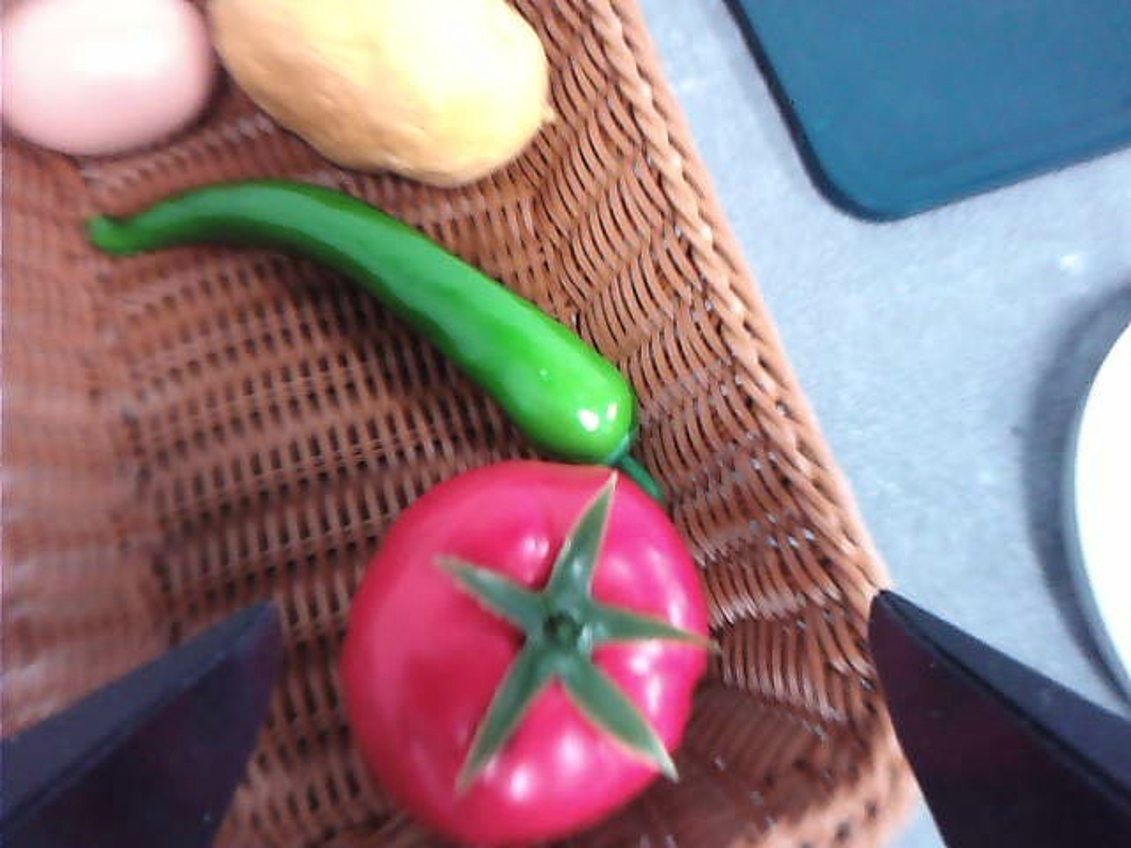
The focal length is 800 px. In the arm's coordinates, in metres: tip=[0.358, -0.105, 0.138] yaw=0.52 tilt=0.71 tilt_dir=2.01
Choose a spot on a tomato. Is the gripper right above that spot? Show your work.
Tomato: at (525, 656)
Where the gripper would land: (573, 638)
Gap right in the image ≈ -0.009 m
Gap up in the image ≈ -0.003 m
Image right, in the arm's axes = (cos(yaw), sin(yaw)) = (cos(0.52), sin(0.52)) = (0.868, 0.497)
Image up, in the arm's axes = (-sin(yaw), cos(yaw)) = (-0.497, 0.868)
Move = gap right × image right + gap up × image up = -0.009 × (0.868, 0.497) + (-0.003) × (-0.497, 0.868) = (-0.006, -0.007) m
Goal = tip + move = (0.358, -0.105) + (-0.006, -0.007) = (0.352, -0.112) m
Distance to move = √((-0.006)² + (-0.007)²) = 0.009 m
Lined up (within 0.02 m)? 0.009 < 0.02, so yes
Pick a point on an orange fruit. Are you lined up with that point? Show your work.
Orange fruit: at (380, 80)
Where the gripper would land: (573, 638)
Gap right in the image ≈ -0.048 m
Gap up in the image ≈ 0.138 m
Image right, in the arm's axes = (cos(yaw), sin(yaw)) = (cos(0.52), sin(0.52)) = (0.868, 0.497)
Image up, in the arm's axes = (-sin(yaw), cos(yaw)) = (-0.497, 0.868)
Move = gap right × image right + gap up × image up = -0.048 × (0.868, 0.497) + 0.138 × (-0.497, 0.868) = (-0.110, 0.096) m
Goal = tip + move = (0.358, -0.105) + (-0.110, 0.096) = (0.248, -0.009) m
Distance to move = √((-0.110)² + 0.096²) = 0.146 m
Lined up (within 0.02 m)? 0.146 ≥ 0.02, so no
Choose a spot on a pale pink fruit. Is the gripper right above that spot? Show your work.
Pale pink fruit: at (98, 73)
Where the gripper would land: (573, 638)
Gap right in the image ≈ -0.123 m
Gap up in the image ≈ 0.147 m
Image right, in the arm's axes = (cos(yaw), sin(yaw)) = (cos(0.52), sin(0.52)) = (0.868, 0.497)
Image up, in the arm's axes = (-sin(yaw), cos(yaw)) = (-0.497, 0.868)
Move = gap right × image right + gap up × image up = -0.123 × (0.868, 0.497) + 0.147 × (-0.497, 0.868) = (-0.180, 0.066) m
Goal = tip + move = (0.358, -0.105) + (-0.180, 0.066) = (0.178, -0.039) m
Distance to move = √((-0.180)² + 0.066²) = 0.192 m
Lined up (within 0.02 m)? 0.192 ≥ 0.02, so no
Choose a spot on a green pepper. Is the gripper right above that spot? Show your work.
Green pepper: at (444, 301)
Where the gripper would land: (573, 638)
Gap right in the image ≈ -0.032 m
Gap up in the image ≈ 0.090 m
Image right, in the arm's axes = (cos(yaw), sin(yaw)) = (cos(0.52), sin(0.52)) = (0.868, 0.497)
Image up, in the arm's axes = (-sin(yaw), cos(yaw)) = (-0.497, 0.868)
Move = gap right × image right + gap up × image up = -0.032 × (0.868, 0.497) + 0.090 × (-0.497, 0.868) = (-0.073, 0.062) m
Goal = tip + move = (0.358, -0.105) + (-0.073, 0.062) = (0.285, -0.043) m
Distance to move = √((-0.073)² + 0.062²) = 0.096 m
Lined up (within 0.02 m)? 0.096 ≥ 0.02, so no
